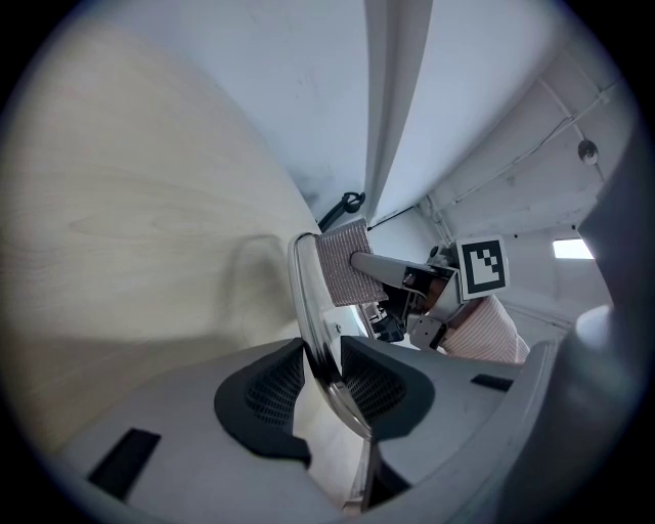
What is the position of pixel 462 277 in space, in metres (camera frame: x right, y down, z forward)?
(0.143, 0.021, 0.130)

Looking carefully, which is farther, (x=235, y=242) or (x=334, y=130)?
(x=334, y=130)

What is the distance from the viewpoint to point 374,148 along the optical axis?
1074 mm

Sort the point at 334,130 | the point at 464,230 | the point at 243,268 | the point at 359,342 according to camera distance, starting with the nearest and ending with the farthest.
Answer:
1. the point at 359,342
2. the point at 243,268
3. the point at 334,130
4. the point at 464,230

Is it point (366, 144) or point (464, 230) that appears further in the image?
point (464, 230)

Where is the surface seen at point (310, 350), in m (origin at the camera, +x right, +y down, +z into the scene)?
(-0.010, 0.065, 0.098)

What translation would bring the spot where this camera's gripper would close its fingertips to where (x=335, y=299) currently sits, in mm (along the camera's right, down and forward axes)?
(8, 9, 117)

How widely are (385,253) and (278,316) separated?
3864 millimetres

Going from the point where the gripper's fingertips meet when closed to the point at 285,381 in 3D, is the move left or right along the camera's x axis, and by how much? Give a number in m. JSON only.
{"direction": "left", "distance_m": 0.031}

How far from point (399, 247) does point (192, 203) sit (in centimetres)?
407.6

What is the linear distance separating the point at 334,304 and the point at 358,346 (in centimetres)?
14.1

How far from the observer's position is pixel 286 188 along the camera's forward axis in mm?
498

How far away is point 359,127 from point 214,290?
1.146 meters

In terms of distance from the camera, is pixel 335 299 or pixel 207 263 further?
pixel 335 299

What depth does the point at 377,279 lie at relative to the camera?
0.200m

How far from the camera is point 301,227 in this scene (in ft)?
1.448

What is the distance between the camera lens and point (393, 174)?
1329 mm

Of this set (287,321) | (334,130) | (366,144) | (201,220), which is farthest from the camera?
(366,144)

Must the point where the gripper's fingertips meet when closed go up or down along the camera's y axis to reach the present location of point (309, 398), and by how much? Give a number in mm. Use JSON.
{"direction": "down", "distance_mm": 104}

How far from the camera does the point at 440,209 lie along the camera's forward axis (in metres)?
2.942

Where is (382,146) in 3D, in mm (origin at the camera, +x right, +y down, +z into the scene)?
(470, -911, 1064)

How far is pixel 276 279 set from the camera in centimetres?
20.1

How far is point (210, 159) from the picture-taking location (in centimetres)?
16.0

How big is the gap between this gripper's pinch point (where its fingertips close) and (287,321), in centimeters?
9.0

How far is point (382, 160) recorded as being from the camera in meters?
1.217

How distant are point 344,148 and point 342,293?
111.3 centimetres

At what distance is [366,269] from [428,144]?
1.525 m
